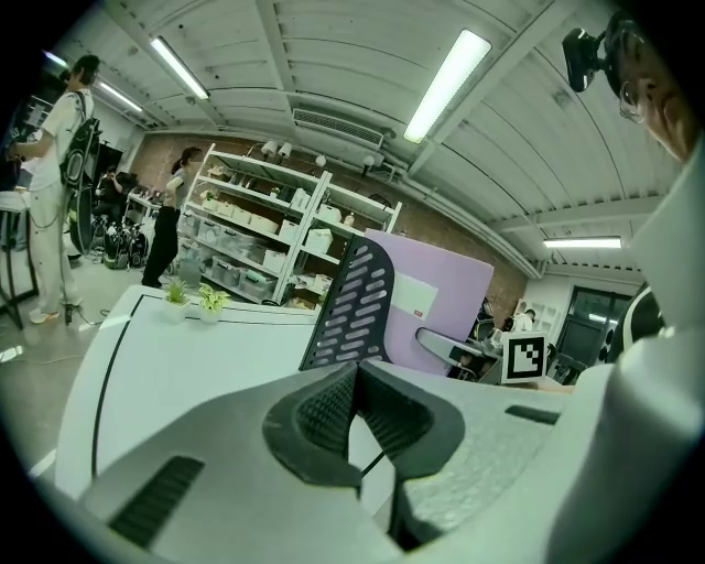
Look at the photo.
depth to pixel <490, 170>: 164 cm.
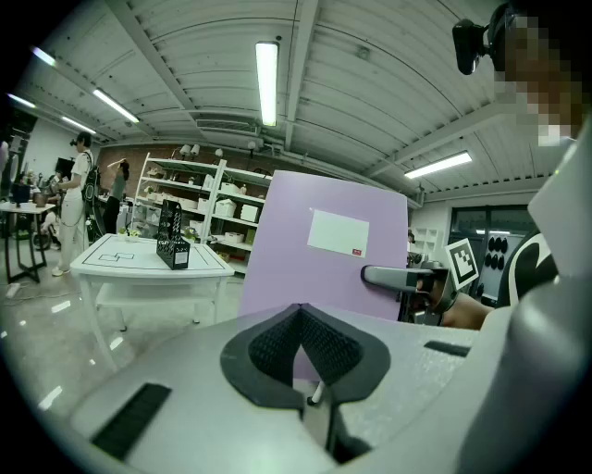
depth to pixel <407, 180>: 288 cm.
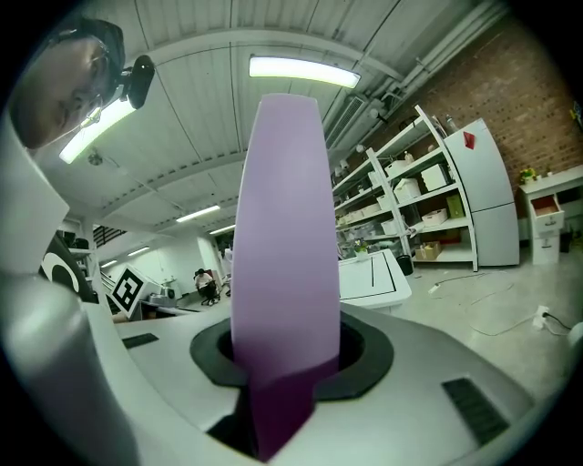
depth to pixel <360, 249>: 80 cm.
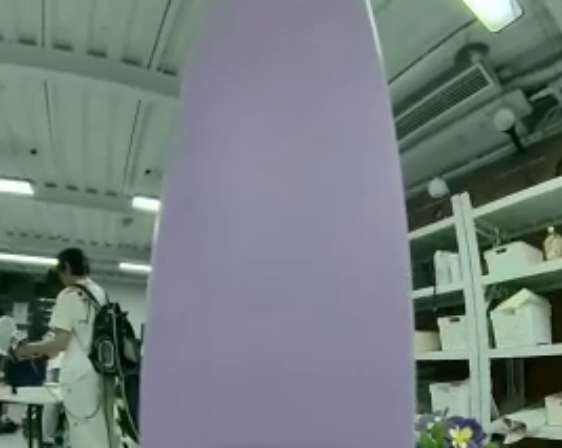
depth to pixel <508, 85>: 201 cm.
